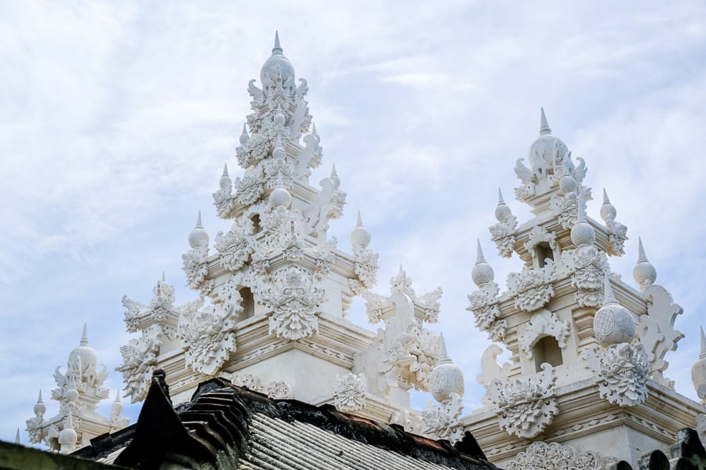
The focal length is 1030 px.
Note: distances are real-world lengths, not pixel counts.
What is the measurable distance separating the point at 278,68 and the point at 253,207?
5760 mm

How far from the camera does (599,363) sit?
20.0 meters

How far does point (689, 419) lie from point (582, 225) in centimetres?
515

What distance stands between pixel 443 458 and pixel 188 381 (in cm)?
1716

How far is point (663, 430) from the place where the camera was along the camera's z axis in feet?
67.8

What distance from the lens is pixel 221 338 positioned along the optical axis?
2748cm

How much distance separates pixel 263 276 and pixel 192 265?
369 cm

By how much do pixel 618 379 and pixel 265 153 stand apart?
15.9m

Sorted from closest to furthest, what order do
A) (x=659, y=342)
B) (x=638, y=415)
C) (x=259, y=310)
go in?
(x=638, y=415), (x=659, y=342), (x=259, y=310)

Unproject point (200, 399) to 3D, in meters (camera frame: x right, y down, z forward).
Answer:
(-1.25, 1.35, 8.42)

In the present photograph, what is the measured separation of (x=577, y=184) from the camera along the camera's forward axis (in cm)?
2592

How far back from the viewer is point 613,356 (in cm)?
1978

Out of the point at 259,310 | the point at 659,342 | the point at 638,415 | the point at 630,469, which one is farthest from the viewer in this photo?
the point at 259,310

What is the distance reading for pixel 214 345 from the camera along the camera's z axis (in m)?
27.5

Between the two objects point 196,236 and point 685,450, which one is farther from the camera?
point 196,236

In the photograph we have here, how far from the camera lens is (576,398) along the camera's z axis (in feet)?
66.7

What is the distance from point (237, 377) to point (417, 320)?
5.42 m

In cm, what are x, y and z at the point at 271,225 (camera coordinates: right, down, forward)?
(-235, -28, 2947)

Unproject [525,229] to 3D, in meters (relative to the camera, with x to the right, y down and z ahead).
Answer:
(4.31, -0.15, 25.70)

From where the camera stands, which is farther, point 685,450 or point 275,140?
point 275,140

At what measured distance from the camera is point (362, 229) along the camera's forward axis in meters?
31.5

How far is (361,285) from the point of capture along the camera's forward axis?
30656 millimetres
